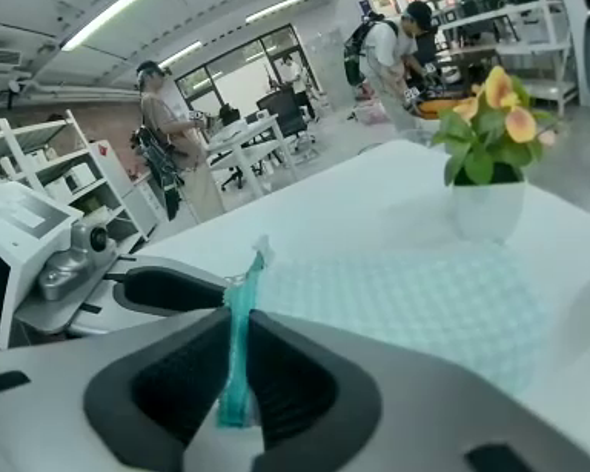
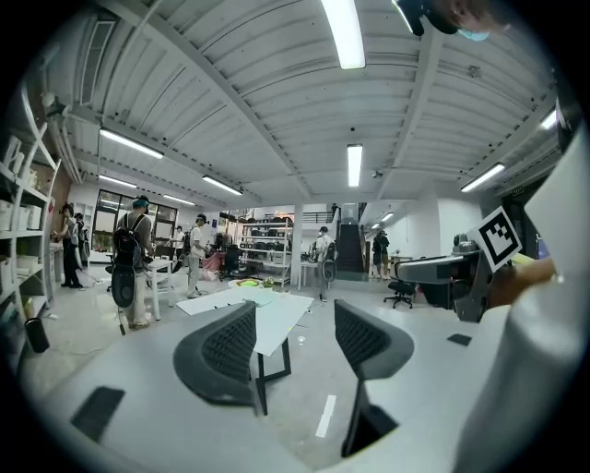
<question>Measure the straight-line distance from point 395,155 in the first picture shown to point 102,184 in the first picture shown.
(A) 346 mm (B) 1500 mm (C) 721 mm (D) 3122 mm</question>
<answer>(D)</answer>
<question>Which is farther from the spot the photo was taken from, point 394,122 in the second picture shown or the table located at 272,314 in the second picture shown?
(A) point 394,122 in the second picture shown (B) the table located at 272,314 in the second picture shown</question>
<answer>(A)</answer>
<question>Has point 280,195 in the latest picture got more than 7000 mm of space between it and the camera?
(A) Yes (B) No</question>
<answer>(B)</answer>
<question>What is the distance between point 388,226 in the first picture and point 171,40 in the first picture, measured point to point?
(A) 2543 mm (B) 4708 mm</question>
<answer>(B)</answer>
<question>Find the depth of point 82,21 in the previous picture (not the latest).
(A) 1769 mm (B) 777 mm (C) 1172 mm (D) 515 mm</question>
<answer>(C)</answer>
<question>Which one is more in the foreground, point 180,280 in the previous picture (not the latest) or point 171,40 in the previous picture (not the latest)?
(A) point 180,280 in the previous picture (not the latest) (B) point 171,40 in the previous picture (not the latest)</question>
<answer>(A)</answer>
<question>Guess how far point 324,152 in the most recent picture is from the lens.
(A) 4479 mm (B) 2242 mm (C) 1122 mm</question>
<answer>(B)</answer>
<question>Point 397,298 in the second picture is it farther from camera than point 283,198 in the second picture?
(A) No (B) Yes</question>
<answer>(A)</answer>
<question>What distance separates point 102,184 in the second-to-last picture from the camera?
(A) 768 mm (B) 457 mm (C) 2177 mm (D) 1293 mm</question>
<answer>(C)</answer>
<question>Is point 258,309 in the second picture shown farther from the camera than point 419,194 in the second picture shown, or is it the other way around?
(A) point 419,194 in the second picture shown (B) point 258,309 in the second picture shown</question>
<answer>(A)</answer>
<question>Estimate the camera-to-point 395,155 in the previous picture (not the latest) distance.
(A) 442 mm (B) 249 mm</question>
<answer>(A)</answer>
